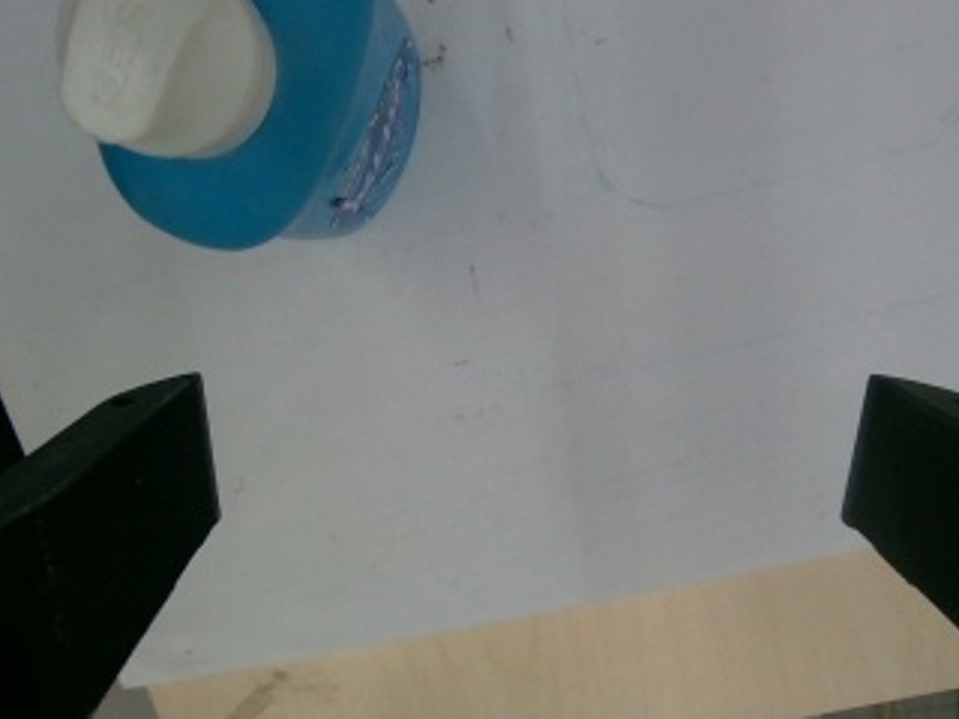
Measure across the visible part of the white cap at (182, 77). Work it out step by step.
True size: about 3.2 cm
Opposite edges: (64, 77), (274, 77)
Size in the image = 274 - 64 = 210 px
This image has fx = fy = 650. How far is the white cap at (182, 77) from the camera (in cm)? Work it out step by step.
Distance = focal length * true size / size in the image = 650 * 3.2 / 210 = 9.9 cm
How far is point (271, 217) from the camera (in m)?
0.141
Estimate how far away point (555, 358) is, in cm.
31.2
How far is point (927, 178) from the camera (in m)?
0.295
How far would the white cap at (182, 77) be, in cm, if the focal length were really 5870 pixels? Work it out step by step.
Distance = focal length * true size / size in the image = 5870 * 3.2 / 210 = 89.4 cm
